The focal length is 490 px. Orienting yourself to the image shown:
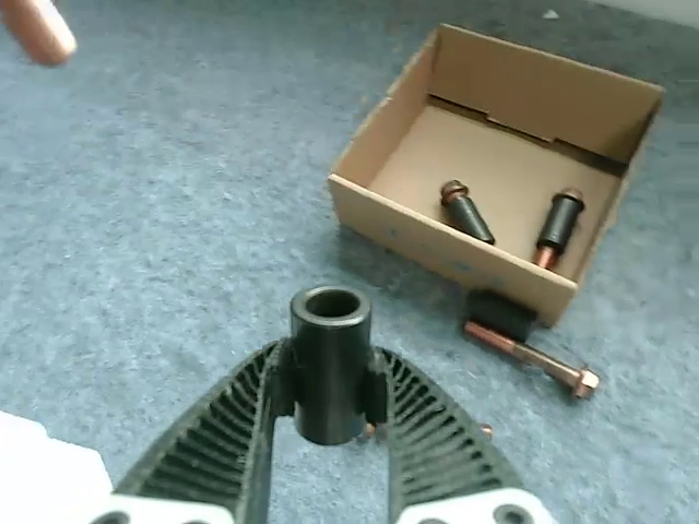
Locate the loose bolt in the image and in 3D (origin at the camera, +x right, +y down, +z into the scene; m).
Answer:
(530, 358), at (0.092, 0.052, 0.269)

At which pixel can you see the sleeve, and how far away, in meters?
(329,360), 0.106 meters

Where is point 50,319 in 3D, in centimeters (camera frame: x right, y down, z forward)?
(-20.5, 3.7, 32.5)

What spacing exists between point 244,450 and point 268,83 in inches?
14.89

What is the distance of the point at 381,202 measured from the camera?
0.279m

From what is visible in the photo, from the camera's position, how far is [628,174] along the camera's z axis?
277 mm

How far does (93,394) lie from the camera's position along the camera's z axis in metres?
0.296

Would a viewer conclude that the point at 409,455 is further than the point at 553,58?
No

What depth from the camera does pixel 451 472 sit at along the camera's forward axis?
8.5cm

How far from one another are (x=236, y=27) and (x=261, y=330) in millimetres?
304

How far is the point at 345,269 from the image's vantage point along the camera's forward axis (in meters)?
0.320

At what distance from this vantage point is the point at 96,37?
47.0 centimetres

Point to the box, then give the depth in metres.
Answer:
(437, 235), 0.272 metres

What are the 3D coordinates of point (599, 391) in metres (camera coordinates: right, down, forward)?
(0.128, 0.070, 0.267)

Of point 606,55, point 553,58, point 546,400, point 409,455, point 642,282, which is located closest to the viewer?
point 409,455

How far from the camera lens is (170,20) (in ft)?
1.547

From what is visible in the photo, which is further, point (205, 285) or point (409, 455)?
point (205, 285)

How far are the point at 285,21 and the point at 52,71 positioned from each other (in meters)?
0.218

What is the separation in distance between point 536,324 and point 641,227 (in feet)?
0.320

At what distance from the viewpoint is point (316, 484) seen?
0.259 meters
